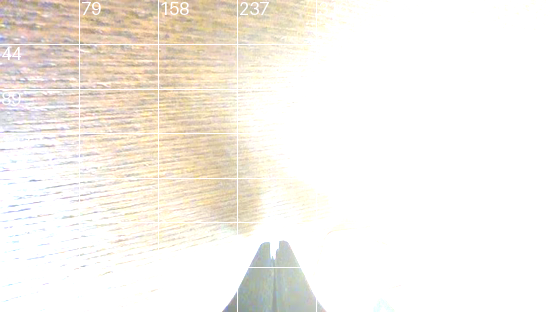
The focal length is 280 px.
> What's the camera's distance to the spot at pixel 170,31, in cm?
6.9
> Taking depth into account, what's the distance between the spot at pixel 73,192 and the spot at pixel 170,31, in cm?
4.9
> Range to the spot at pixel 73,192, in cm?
7.3
